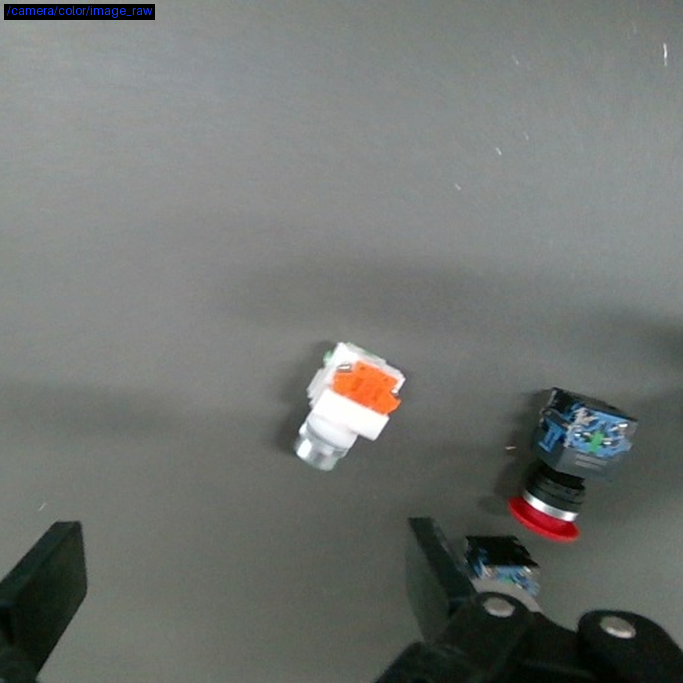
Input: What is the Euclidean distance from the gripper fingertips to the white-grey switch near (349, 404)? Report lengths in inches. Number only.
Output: 4.7
